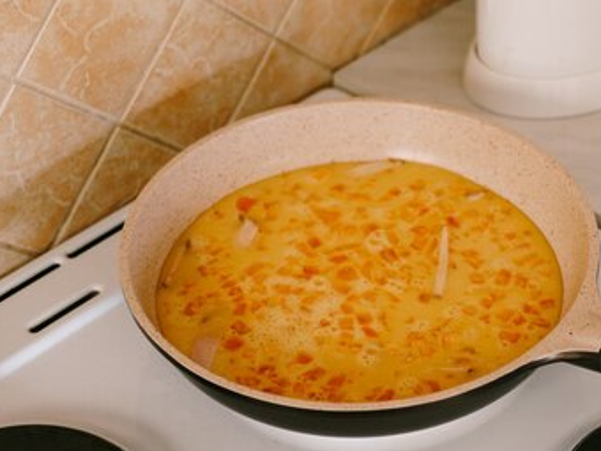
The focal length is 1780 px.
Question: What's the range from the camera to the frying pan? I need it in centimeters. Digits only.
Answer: 105.1

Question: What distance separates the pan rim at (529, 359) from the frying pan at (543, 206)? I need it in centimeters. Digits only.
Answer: 16.4

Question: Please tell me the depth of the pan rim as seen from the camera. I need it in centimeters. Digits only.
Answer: 90.8

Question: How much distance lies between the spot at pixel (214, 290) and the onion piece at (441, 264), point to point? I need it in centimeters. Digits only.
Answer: 13.1

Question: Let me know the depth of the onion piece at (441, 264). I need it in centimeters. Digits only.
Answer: 103.3

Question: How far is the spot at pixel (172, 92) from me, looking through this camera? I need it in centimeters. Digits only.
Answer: 113.7

